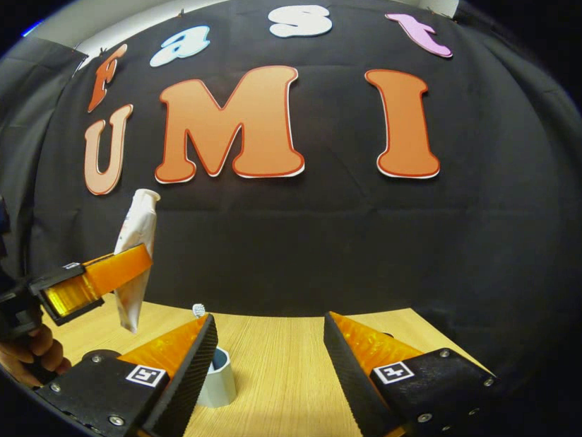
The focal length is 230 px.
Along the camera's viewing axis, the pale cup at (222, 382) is 17.9 cm out.
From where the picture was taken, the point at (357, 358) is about 8.5 cm away.
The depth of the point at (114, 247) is 51.0 cm.
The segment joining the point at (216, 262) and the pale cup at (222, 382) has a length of 33.3 cm.
